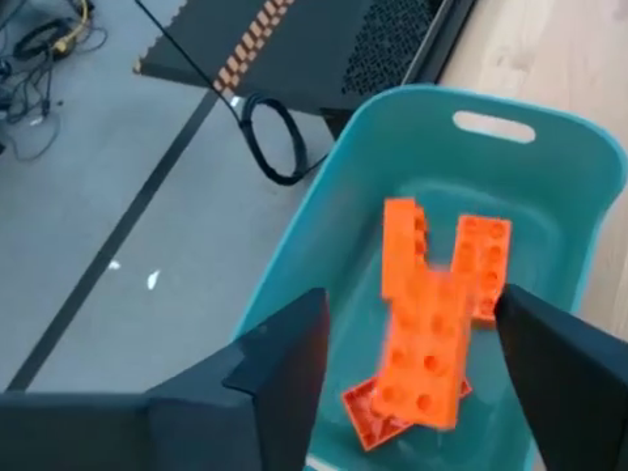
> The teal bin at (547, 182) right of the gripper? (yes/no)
Yes
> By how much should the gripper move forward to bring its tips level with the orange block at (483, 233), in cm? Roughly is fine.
The axial distance from the jaws to the orange block at (483, 233) is 13 cm.
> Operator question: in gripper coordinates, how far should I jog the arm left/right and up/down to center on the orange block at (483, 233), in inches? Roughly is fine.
To line the gripper up with the orange block at (483, 233) in its own frame, it should move 2 in right and 1 in down.
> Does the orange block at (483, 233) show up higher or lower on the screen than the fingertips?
The orange block at (483, 233) is higher in the frame.
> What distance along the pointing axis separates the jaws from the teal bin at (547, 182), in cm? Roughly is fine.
Along the tool axis, the teal bin at (547, 182) sits beyond the tool tip by 15 cm.
